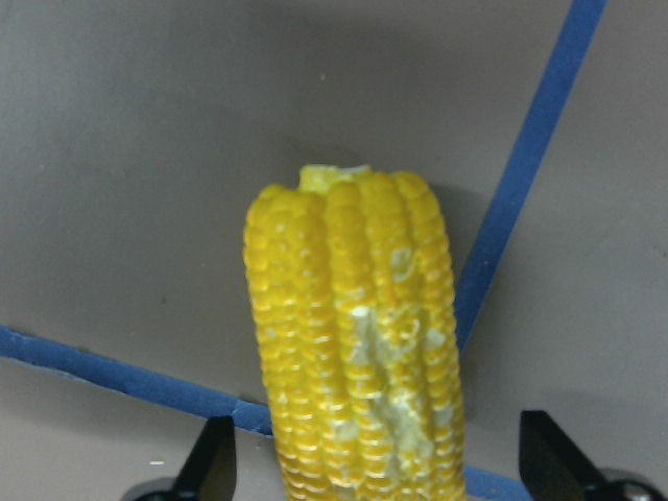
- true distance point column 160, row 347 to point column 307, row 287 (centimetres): 7
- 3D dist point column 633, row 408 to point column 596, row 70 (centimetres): 11
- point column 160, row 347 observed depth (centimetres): 15
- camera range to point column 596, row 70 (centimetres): 14
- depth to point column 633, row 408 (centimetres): 17
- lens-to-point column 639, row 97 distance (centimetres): 15
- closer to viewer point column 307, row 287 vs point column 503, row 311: point column 307, row 287
